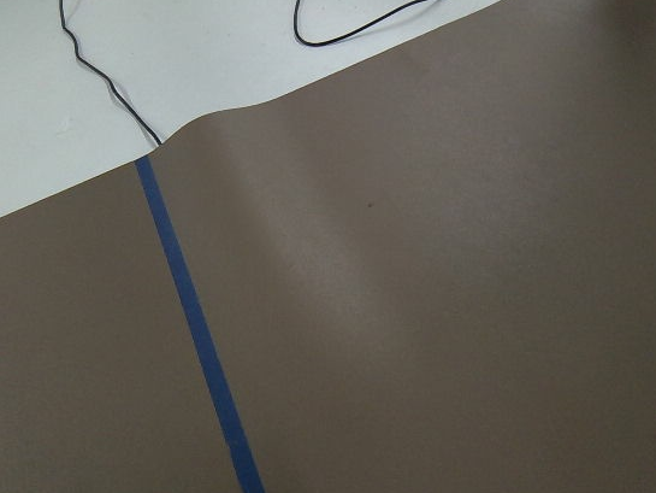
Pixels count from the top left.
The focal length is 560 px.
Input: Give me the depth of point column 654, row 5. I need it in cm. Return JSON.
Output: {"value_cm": 38.7}
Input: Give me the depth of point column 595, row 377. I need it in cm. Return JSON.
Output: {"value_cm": 26.4}
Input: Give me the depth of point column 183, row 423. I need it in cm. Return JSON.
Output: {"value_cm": 28.3}
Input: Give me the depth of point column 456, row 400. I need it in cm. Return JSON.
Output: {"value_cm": 26.8}
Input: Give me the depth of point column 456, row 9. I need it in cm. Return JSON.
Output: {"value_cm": 58.3}
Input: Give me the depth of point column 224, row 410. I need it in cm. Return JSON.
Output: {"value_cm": 28.4}
